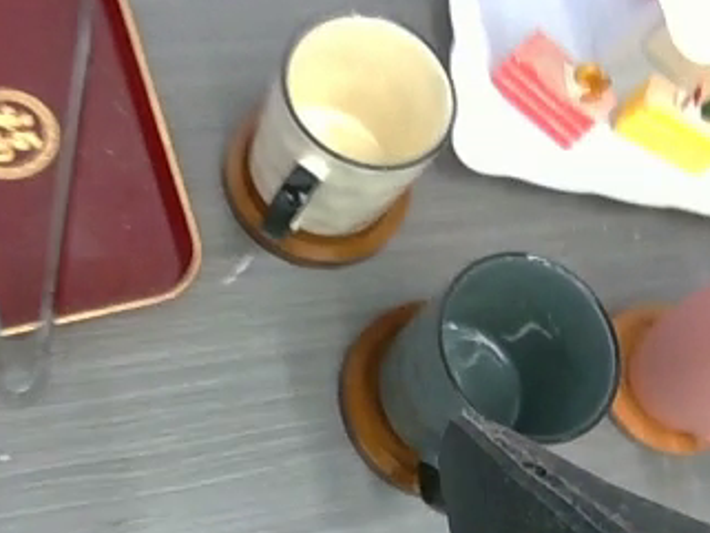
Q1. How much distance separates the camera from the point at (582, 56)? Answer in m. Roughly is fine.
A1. Depth: 0.61 m.

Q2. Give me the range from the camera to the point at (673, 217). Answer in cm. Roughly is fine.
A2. Depth: 59 cm.

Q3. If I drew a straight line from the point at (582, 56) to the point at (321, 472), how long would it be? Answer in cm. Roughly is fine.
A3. About 34 cm, straight-line.

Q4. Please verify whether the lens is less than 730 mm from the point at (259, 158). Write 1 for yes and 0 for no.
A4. 1

